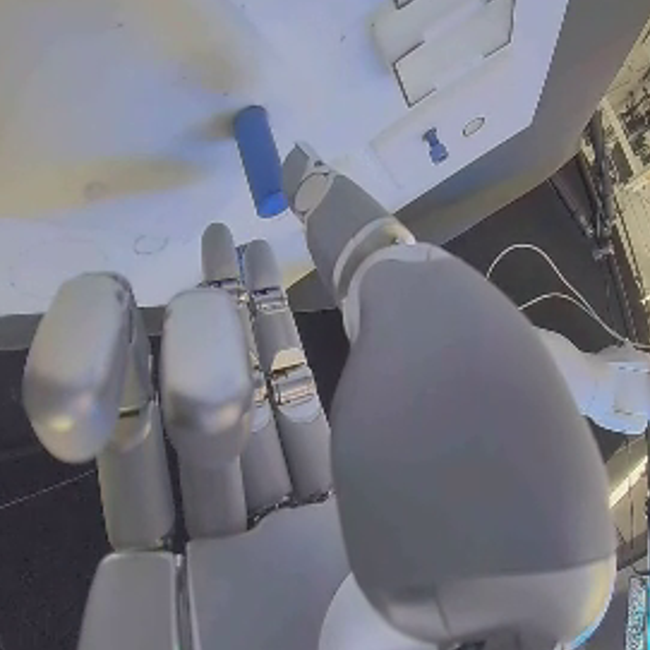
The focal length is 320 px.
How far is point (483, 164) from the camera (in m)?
0.377
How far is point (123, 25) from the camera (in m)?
0.077
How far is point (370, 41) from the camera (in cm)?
14.0
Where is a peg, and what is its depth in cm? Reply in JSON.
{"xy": [257, 159], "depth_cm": 12.7}
